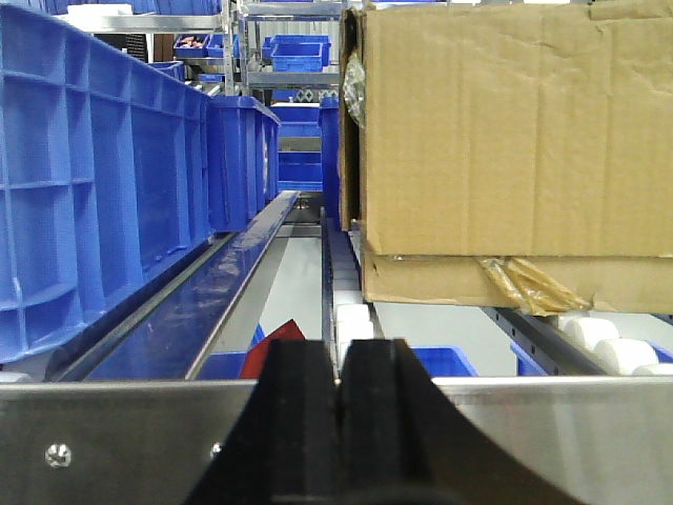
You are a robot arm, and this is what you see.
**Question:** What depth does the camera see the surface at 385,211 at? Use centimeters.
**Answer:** Depth: 33.9 centimeters.

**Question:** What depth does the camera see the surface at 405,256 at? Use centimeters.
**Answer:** Depth: 34.9 centimeters.

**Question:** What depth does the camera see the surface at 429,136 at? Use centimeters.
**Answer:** Depth: 33.0 centimeters.

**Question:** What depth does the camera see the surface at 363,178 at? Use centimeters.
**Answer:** Depth: 34.6 centimeters.

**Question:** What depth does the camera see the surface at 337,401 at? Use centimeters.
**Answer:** Depth: 9.3 centimeters.

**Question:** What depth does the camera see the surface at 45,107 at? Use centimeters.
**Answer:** Depth: 25.4 centimeters.

